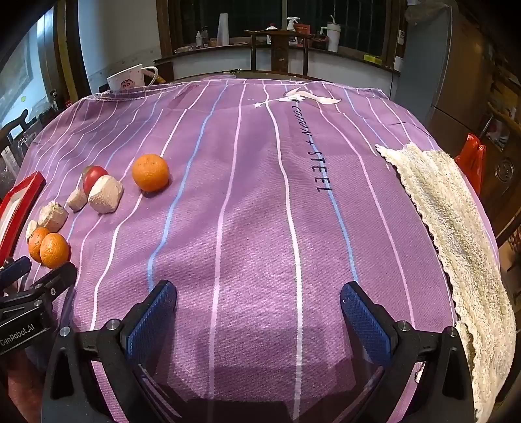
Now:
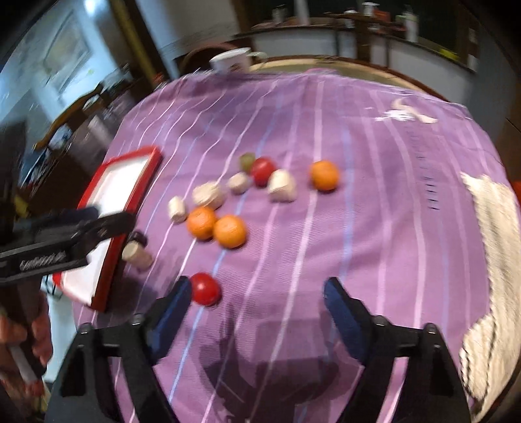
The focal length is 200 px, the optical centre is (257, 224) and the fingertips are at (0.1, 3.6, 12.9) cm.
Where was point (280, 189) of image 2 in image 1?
[95, 198]
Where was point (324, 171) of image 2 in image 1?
[140, 167]
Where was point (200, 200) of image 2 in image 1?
[41, 221]
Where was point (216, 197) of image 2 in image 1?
[53, 216]
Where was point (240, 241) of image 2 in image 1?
[56, 262]
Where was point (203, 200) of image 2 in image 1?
[42, 220]
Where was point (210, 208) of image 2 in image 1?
[50, 228]
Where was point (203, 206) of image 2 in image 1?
[41, 227]
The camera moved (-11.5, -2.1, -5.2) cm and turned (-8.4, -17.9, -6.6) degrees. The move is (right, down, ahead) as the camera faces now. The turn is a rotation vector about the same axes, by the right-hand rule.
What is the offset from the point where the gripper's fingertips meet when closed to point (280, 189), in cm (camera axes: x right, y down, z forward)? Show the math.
Same point in image 1: (95, 198)
Lens distortion: too large to triangulate
Depth: about 21.4 cm
Right of the camera = (x - centre x) * depth / focal length = (280 - 257) * 21.4 / 200 = 2.5 cm
Down from the camera = (y - centre y) * depth / focal length = (189 - 224) * 21.4 / 200 = -3.7 cm
Offset = (right, down, depth) - fingertips = (2.5, -3.7, 21.4) - (0.1, 3.6, 12.9) = (2.4, -7.3, 8.5) cm
Would closing now pinch that exact spot? no
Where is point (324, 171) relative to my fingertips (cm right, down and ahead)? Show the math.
Same point in image 1: (140, 167)
Lens distortion: too large to triangulate
Depth: about 20.8 cm
Right of the camera: about 7.5 cm
Down from the camera: about -5.9 cm
Offset = (right, down, depth) - fingertips = (7.5, -5.9, 20.8) - (0.1, 3.6, 12.9) = (7.4, -9.5, 7.9) cm
Would closing now pinch that exact spot? no
